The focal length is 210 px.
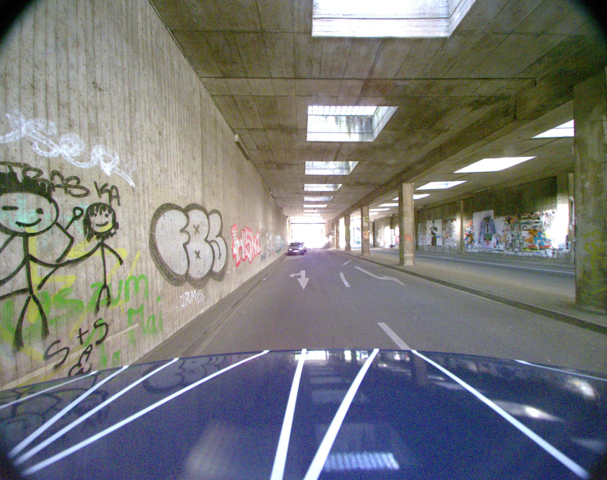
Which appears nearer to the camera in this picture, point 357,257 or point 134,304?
point 134,304

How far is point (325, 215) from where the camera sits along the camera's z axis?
2992 cm

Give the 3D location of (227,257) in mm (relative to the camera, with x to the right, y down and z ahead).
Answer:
(-2172, 423, 6034)

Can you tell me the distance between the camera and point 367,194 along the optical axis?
15596 millimetres

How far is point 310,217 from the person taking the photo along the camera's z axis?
3161 centimetres

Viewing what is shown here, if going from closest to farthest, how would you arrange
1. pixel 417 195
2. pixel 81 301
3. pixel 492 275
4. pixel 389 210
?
pixel 81 301
pixel 492 275
pixel 417 195
pixel 389 210

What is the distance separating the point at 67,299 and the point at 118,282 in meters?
0.55

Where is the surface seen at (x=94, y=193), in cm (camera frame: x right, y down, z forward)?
(-217, -51, 220)

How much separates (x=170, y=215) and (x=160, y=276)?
100cm

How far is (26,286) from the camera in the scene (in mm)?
1660

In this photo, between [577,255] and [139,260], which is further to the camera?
[577,255]

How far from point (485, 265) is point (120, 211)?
15813 mm

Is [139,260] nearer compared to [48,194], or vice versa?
[48,194]

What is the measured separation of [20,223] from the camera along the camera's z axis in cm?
162

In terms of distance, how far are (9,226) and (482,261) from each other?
1890 centimetres

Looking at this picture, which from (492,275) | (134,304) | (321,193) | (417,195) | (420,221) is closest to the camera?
(134,304)

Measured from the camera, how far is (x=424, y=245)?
23517 millimetres

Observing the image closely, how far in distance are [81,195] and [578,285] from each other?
7.38 meters

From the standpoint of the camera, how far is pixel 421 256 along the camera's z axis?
1906 centimetres

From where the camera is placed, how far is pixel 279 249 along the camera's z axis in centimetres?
1961

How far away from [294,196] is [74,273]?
47.5 ft

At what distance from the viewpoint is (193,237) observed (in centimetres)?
414

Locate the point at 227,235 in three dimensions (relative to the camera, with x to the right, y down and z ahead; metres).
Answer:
(-2.20, -0.18, 6.05)
